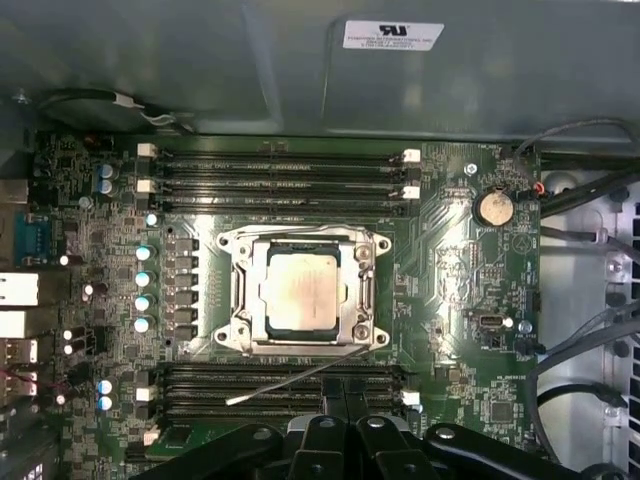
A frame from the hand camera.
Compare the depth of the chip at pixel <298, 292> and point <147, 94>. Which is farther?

the chip at pixel <298, 292>

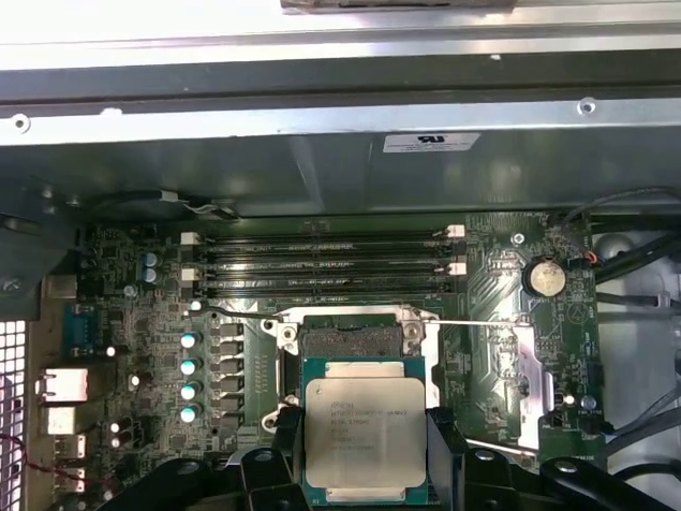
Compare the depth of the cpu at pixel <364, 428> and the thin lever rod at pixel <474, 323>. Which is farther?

the thin lever rod

